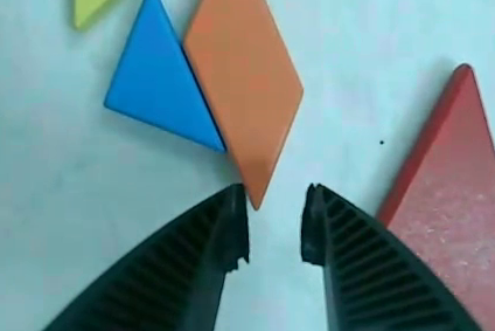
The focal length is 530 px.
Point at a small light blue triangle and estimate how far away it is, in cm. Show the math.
Location: (154, 88)
Edge pixels: (105, 105), (189, 68)
Span in pixels = sqrt((189 - 105)^2 + (105 - 68)^2) = 92 px
Actual span ≈ 2.3 cm
Depth = focal length * actual span / span in pixels = 530 * 2.3 / 92 = 13.2 cm
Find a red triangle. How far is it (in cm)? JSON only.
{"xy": [447, 207], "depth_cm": 13.9}
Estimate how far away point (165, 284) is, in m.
0.093
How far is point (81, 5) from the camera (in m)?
0.133
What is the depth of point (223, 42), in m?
0.136
